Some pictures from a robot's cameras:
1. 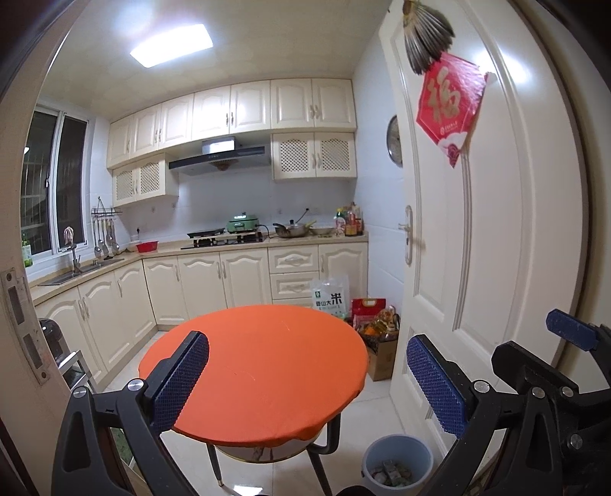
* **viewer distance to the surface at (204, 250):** 204 cm
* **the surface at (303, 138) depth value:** 202 cm
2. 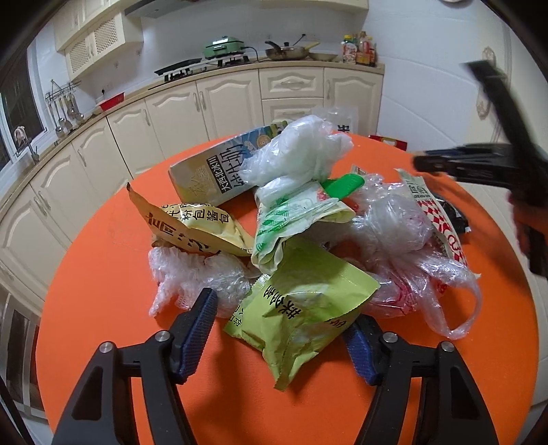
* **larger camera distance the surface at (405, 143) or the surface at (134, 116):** The surface at (134, 116)
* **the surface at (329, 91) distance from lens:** 122 cm
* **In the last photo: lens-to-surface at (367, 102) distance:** 124 cm
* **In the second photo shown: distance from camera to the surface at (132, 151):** 153 cm
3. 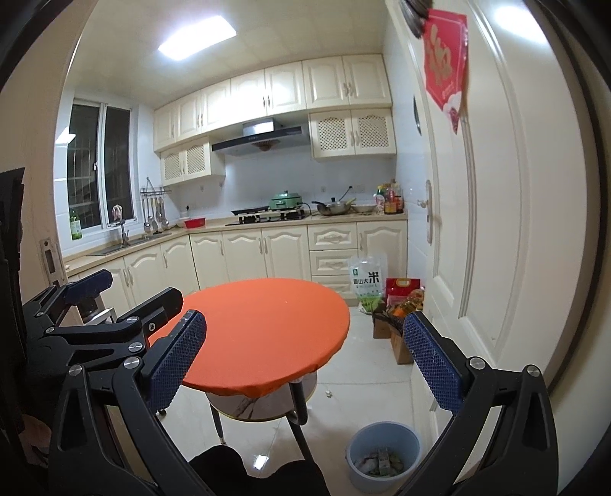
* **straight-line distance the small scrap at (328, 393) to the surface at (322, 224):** 129 cm
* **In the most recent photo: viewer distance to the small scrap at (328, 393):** 108 cm
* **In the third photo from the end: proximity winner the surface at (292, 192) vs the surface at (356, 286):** The surface at (356, 286)
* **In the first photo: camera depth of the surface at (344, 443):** 85 cm
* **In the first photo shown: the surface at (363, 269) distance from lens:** 200 cm
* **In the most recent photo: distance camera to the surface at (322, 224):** 194 cm
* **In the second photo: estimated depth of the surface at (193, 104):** 131 cm
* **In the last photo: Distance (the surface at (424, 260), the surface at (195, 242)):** 209 cm
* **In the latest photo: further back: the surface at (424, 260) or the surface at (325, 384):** The surface at (424, 260)
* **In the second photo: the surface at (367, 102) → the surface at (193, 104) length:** 126 cm
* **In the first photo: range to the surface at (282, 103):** 185 cm
